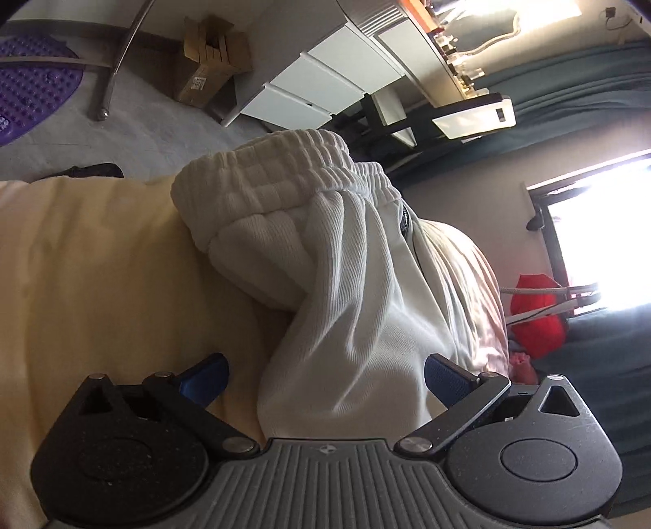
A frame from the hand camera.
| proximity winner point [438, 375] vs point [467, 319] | point [438, 375] |
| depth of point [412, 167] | 179.8 cm |
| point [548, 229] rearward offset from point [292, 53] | 72.6 cm |
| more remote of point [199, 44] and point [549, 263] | point [549, 263] |
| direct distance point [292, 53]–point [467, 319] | 88.6 cm |
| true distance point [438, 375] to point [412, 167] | 191.7 cm |
